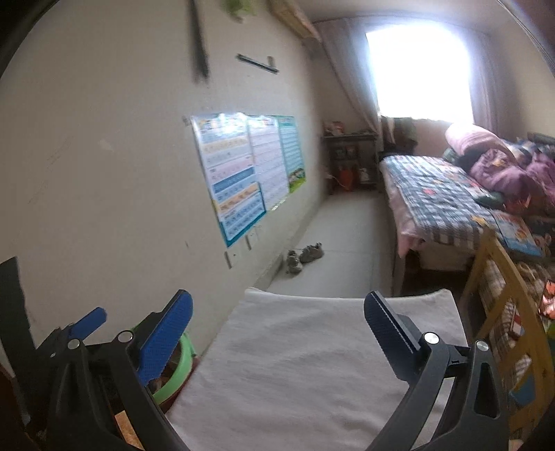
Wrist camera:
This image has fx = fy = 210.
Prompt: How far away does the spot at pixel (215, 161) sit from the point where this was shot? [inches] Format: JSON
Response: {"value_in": 32.8}

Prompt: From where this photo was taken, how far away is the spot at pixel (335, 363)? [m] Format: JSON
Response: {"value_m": 0.324}

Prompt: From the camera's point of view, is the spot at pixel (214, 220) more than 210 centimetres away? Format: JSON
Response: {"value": false}

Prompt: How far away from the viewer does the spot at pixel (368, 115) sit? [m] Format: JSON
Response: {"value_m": 2.198}

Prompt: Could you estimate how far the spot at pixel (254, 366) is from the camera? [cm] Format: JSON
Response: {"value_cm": 34.7}

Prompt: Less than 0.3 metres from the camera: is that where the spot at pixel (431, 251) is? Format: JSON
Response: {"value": false}

